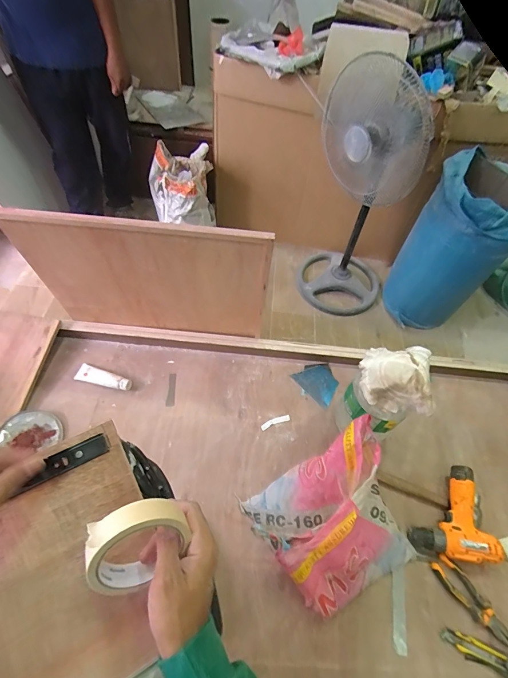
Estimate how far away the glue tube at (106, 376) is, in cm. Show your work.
Endpoints: (77, 371), (132, 384)
True size ~ 15.8 cm
Apparent size = sqrt((132 - 77)**2 + (384 - 371)**2) = 57 px
Focal length ~ 350 px
Distance from the camera = focal length * true size / apparent size = 350 * 15.8 / 57 = 97.0 cm
